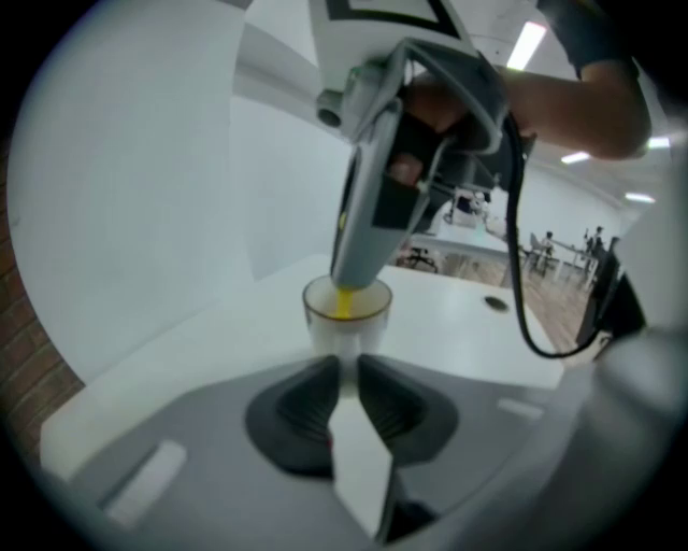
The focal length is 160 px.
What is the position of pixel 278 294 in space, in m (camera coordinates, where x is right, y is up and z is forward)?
(-0.130, -0.038, 0.306)

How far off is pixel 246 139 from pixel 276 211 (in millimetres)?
275

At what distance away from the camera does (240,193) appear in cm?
42.9

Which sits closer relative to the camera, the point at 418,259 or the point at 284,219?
the point at 284,219

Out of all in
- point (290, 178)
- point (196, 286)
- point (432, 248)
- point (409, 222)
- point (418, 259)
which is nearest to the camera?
point (409, 222)

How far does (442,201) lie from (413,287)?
23.9 centimetres

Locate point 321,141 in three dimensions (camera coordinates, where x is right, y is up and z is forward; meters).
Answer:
(-0.117, 0.684, 0.688)

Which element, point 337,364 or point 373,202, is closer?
point 373,202

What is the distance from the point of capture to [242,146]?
0.382 meters

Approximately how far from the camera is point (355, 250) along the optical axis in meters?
0.080

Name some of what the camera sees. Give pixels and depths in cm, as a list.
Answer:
- cup (346, 324): 11.8 cm

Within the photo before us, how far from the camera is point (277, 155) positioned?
1.655ft

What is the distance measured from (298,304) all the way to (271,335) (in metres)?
0.079

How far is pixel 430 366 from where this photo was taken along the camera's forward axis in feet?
0.524

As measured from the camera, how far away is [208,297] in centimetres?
25.9

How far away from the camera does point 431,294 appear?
0.974ft

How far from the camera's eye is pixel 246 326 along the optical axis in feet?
0.726

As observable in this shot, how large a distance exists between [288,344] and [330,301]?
93mm
